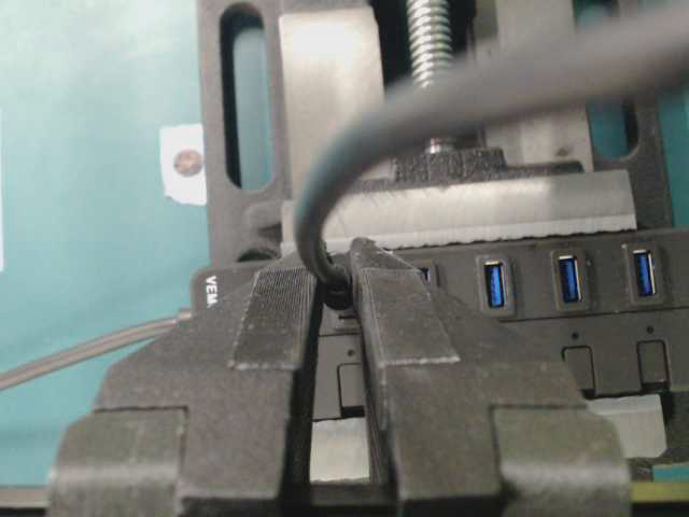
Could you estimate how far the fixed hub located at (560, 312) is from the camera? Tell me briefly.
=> Depth: 0.193 metres.
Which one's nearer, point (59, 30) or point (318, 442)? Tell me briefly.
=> Should be point (318, 442).
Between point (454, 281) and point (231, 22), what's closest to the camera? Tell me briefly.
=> Closer: point (454, 281)
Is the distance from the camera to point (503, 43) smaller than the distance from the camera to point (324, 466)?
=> Nope
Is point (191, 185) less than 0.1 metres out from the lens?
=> Nope
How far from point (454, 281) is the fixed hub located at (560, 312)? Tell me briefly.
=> Approximately 0.030 metres.
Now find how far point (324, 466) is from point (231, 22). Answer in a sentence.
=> My estimate is 0.167 metres.
